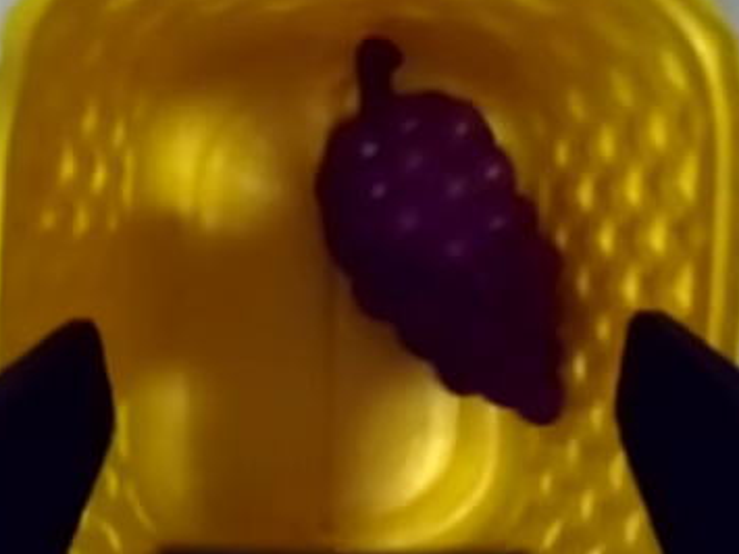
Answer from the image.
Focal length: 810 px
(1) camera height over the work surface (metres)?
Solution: ~0.271 meters
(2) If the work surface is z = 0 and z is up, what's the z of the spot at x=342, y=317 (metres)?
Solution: ~0.000 meters
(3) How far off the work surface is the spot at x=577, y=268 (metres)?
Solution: ~0.030 meters
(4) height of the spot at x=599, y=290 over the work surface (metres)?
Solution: ~0.040 meters
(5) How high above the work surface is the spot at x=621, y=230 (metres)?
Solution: ~0.048 meters
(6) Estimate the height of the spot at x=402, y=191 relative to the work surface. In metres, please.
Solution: ~0.036 meters
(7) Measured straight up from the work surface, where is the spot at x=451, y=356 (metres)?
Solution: ~0.031 meters
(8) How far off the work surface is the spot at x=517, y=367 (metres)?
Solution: ~0.035 meters
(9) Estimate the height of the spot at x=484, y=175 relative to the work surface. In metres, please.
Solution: ~0.035 meters
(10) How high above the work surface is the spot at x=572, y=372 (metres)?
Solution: ~0.030 meters
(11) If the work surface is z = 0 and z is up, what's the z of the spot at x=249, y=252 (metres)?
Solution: ~0.000 meters
